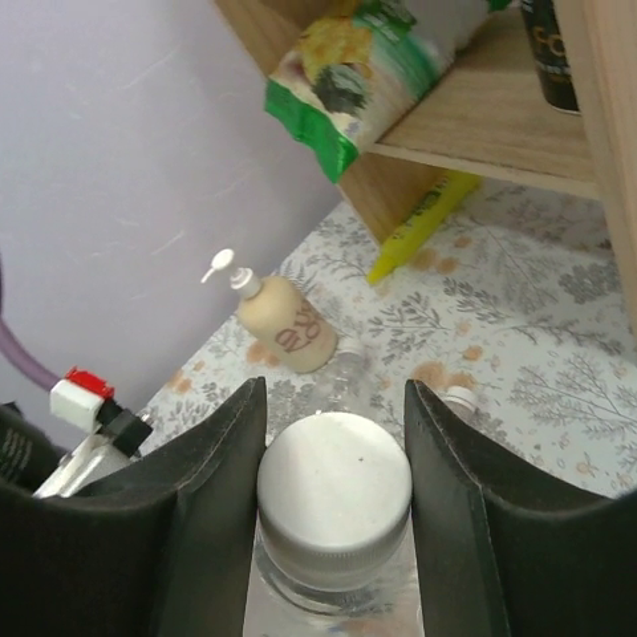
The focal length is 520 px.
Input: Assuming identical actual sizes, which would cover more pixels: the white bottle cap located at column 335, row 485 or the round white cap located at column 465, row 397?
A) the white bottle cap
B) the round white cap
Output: A) the white bottle cap
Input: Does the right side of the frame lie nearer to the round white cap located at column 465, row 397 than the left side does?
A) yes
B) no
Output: A) yes
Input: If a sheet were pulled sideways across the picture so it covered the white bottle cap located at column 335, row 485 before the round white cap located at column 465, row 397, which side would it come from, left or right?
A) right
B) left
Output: B) left
